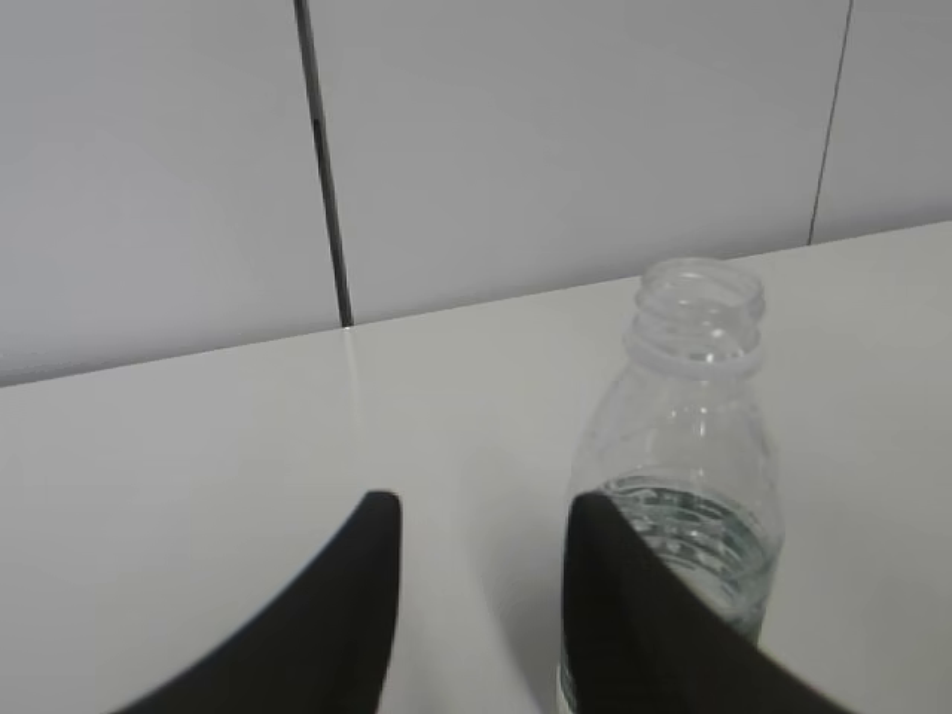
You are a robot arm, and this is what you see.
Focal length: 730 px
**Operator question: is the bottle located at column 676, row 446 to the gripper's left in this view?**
no

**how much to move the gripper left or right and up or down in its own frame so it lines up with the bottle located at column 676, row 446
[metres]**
right 0.048 metres and down 0.021 metres

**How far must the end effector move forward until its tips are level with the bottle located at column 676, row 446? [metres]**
0.063 metres

